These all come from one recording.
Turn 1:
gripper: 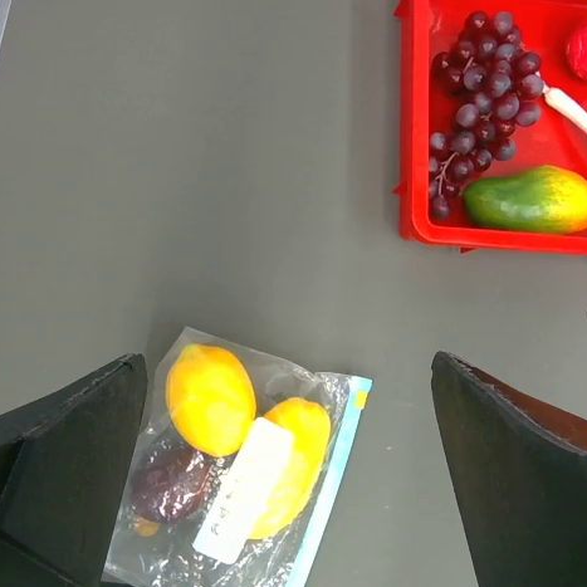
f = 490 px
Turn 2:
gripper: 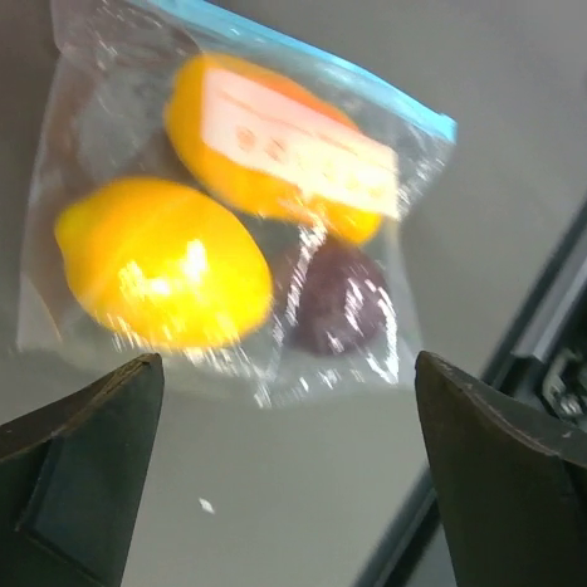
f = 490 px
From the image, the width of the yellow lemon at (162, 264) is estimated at 6.8 cm.
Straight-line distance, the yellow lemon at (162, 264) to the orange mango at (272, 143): 6.8 cm.
